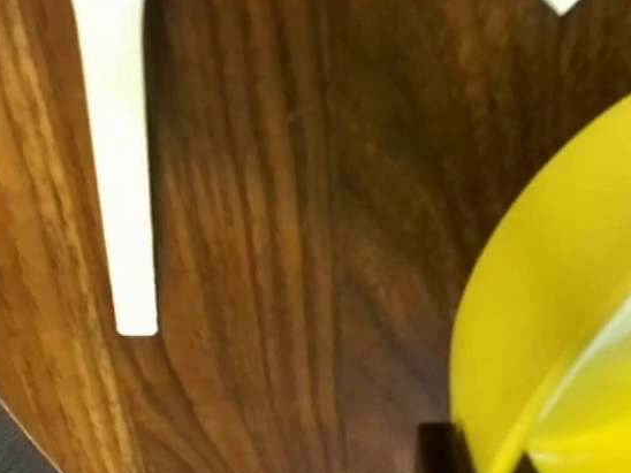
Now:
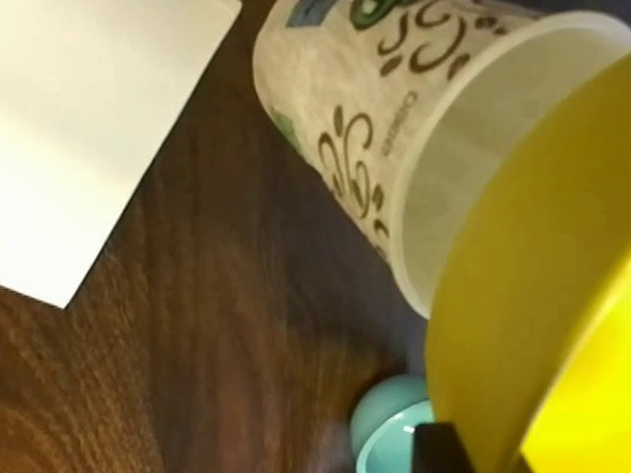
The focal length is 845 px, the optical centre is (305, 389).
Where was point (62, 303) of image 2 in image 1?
[563, 6]
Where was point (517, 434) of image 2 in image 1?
moved
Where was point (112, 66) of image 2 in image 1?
out of view
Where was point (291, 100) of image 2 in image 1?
out of view
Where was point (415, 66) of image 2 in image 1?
out of view
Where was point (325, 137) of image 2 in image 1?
out of view
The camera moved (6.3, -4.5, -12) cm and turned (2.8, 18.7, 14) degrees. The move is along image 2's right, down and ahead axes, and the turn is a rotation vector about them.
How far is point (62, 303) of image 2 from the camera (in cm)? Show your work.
Same point in image 1: (563, 6)
Lens distortion: small
Corrected for the turn = (563, 6) rotated by (-2.8, -18.7, -14) degrees = (190, 48)
Disparity in y = 48 - 303 = -255 px
Pixels from centre = 48 - 389 = -341 px
Depth = (focal length × move down - pixels from centre × move ahead) / disparity = (845 × (-4.5) - (-341) × (-12)) / (-255) = (-3802.5 - 4092) / (-255) = -7894.5 / (-255) = 31.0 cm
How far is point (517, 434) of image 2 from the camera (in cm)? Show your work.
Same point in image 1: it moved, so can't triangulate
Estimated depth ≈ 13.6 cm
